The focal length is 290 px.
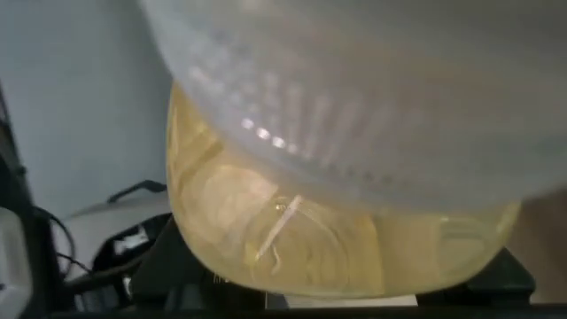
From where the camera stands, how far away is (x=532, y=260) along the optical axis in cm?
35.5
